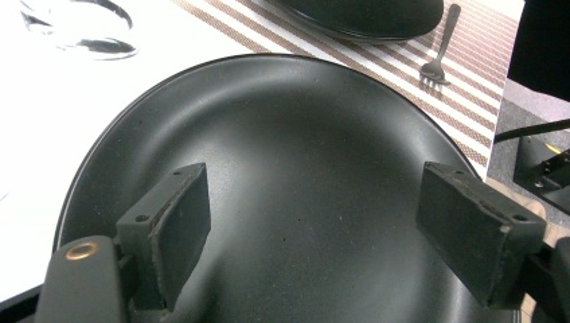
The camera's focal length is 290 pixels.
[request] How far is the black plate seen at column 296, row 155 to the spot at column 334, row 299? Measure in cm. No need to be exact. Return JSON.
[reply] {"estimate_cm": 8}
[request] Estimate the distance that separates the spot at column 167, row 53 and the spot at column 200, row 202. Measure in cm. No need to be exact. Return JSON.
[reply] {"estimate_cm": 17}
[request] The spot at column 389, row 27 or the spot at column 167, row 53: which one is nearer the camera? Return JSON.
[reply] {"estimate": "spot at column 167, row 53"}
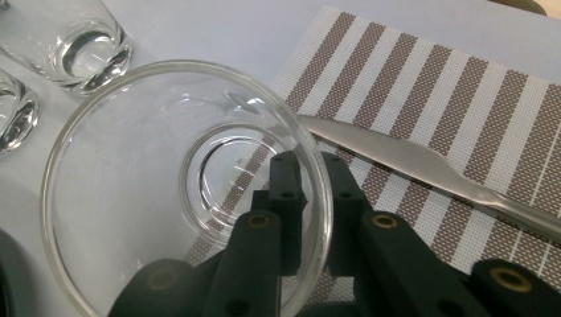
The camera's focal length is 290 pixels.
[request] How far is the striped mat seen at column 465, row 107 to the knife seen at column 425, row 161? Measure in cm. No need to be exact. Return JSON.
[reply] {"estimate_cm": 4}
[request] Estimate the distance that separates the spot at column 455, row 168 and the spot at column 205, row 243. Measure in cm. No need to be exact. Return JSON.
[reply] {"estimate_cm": 15}
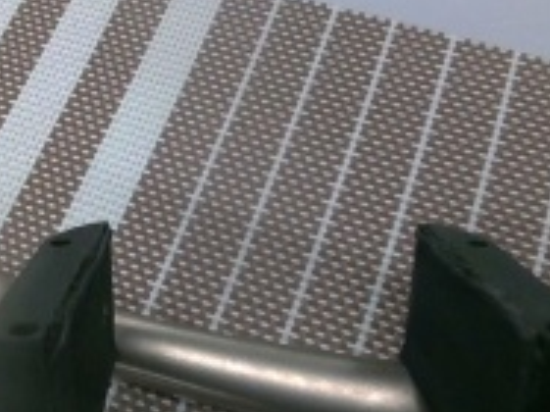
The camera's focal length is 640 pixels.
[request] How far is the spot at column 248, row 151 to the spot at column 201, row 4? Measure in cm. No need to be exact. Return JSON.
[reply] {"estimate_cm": 4}
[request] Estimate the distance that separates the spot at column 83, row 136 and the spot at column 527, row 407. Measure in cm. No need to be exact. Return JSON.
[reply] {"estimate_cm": 10}
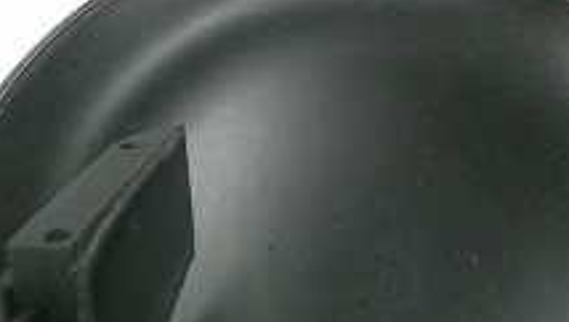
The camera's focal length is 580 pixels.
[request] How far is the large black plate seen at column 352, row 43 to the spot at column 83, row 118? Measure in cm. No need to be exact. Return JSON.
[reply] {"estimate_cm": 8}
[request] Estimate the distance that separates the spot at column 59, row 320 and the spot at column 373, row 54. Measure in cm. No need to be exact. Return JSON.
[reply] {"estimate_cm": 14}
